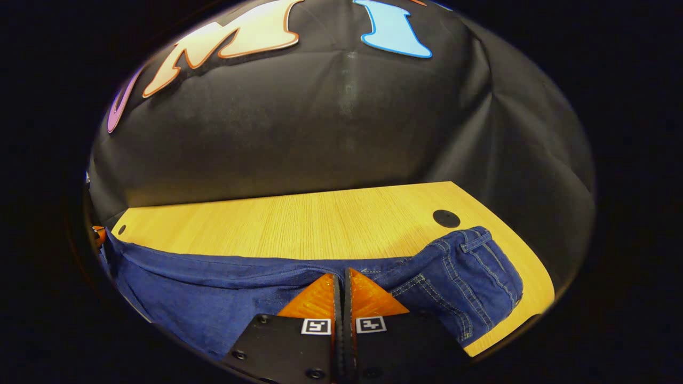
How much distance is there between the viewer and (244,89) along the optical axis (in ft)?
0.645

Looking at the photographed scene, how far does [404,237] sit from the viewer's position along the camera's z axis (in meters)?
0.238

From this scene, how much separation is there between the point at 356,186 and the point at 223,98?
0.339 m

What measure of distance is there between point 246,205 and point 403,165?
1.154 feet

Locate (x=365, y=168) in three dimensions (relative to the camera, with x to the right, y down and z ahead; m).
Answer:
(0.048, -0.066, 0.350)

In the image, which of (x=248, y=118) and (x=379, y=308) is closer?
(x=379, y=308)

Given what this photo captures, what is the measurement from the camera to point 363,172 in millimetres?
354

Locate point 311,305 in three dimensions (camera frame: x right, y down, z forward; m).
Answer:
(-0.019, 0.077, 0.086)

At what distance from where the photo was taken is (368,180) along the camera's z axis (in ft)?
1.217

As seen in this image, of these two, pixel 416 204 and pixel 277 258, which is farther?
pixel 416 204

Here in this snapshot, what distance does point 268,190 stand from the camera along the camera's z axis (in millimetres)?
328

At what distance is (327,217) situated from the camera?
0.920 ft

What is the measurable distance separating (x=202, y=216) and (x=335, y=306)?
329 millimetres

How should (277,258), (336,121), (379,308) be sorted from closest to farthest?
(379,308) < (277,258) < (336,121)

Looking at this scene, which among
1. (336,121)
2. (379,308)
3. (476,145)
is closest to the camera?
(379,308)

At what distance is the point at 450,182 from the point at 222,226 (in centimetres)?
56.9

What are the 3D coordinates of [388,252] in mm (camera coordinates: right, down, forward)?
(62, 85, 214)

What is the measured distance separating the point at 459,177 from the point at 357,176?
0.346 meters

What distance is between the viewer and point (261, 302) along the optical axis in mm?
126

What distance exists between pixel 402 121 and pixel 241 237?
37.6cm

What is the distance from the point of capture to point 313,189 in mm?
353

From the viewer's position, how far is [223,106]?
202 mm

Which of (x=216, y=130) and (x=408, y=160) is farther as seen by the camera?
(x=408, y=160)
